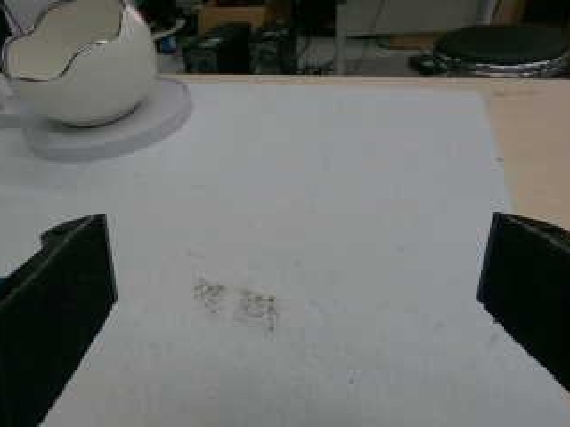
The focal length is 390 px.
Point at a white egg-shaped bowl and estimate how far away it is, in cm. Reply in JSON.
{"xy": [77, 57], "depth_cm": 30.2}
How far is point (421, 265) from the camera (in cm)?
21.2
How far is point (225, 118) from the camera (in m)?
0.38
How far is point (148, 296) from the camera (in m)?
0.21
